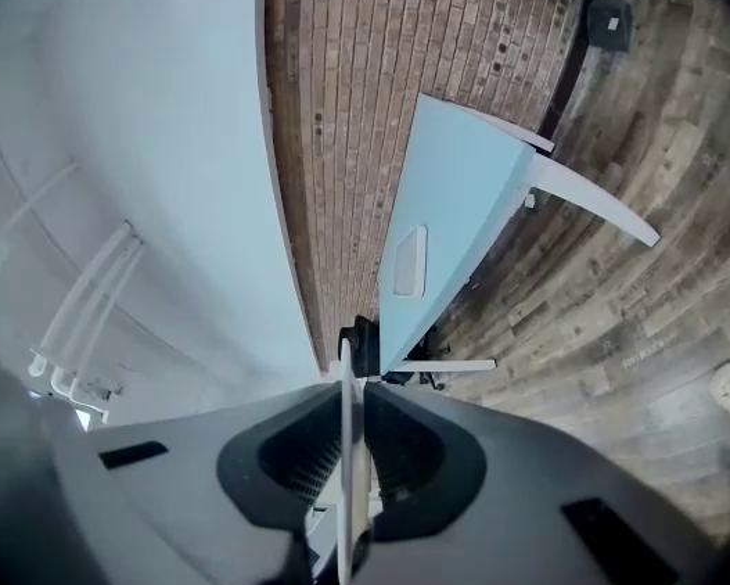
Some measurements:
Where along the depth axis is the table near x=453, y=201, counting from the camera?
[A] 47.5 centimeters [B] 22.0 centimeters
[A]

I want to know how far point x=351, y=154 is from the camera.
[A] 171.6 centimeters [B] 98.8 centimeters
[B]

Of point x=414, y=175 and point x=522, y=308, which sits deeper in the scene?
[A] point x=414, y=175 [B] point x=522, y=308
[B]

